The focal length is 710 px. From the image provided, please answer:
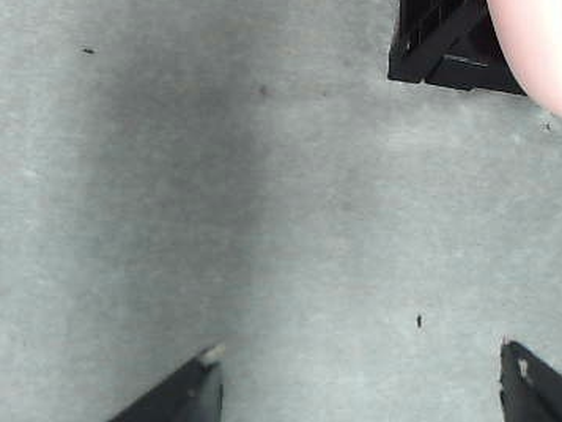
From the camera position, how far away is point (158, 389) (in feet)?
0.36

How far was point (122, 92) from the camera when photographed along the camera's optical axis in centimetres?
31.1

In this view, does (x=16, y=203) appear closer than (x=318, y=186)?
Yes

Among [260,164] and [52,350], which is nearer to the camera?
[52,350]

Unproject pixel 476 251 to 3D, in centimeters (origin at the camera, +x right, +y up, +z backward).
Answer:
(9.2, -1.9, -33.0)

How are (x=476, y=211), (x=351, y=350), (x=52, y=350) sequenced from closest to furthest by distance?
(x=52, y=350), (x=351, y=350), (x=476, y=211)

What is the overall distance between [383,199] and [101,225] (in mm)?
122

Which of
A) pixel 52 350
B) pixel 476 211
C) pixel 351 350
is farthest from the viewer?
pixel 476 211

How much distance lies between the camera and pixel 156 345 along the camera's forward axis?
295 mm

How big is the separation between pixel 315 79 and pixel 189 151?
68mm

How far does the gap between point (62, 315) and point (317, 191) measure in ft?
0.38

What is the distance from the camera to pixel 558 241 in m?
0.34

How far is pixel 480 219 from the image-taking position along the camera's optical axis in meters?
0.33

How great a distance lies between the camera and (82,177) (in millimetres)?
301

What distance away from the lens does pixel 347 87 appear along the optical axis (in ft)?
1.09

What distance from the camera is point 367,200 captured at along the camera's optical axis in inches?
12.77

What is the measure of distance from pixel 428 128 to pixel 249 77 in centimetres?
8.9

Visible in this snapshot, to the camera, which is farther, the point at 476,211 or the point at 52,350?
the point at 476,211

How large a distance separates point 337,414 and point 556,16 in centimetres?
18.2

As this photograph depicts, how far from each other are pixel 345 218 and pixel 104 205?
0.334ft

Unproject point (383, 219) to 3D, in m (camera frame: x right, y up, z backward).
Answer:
(0.047, -0.004, -0.324)

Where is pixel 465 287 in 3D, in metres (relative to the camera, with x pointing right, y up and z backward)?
(0.085, -0.036, -0.326)

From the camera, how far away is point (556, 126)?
1.158ft
